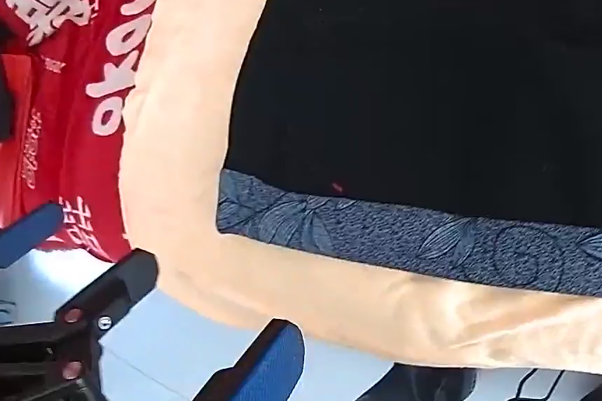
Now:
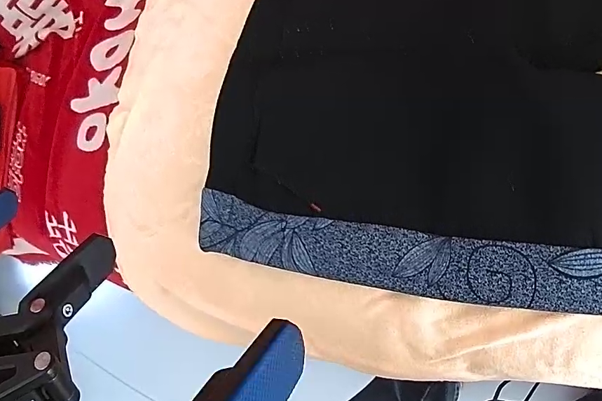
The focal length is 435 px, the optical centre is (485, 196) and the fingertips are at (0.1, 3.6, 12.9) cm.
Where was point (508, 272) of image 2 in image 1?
[535, 254]
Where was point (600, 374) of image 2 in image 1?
out of view
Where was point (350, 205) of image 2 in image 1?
[374, 187]
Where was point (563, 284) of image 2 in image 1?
[591, 266]
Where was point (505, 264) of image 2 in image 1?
[532, 246]
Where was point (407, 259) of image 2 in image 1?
[431, 240]
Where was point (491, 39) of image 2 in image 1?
[518, 19]
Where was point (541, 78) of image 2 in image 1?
[569, 58]
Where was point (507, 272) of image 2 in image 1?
[534, 254]
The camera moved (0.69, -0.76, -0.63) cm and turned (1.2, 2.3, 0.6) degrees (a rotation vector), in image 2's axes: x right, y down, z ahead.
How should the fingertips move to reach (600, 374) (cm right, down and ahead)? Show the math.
Match in image 1: out of view, so can't triangulate
Estimated depth ≈ 31.3 cm
Right of the camera ≈ 9.1 cm
Down from the camera ≈ 14.1 cm
Offset = (right, down, depth) − fingertips = (9.1, 14.1, 31.3) − (0.1, 3.6, 12.9) = (9.0, 10.5, 18.4) cm
Between the fingers? no
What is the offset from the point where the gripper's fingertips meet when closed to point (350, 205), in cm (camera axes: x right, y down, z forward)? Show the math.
Match in image 1: (374, 187)
Lens distortion: small
With the camera's turn undone = (374, 187) rotated by (-1.2, -2.3, -0.6) degrees = (355, 197)
Disparity in y = 197 − 205 = -8 px, too small to triangulate
Estimated depth ≈ 33.3 cm
Right of the camera ≈ -10.7 cm
Down from the camera ≈ 0.8 cm
Offset = (right, down, depth) − fingertips = (-10.7, 0.8, 33.3) − (0.1, 3.6, 12.9) = (-10.8, -2.8, 20.4) cm
Between the fingers? no
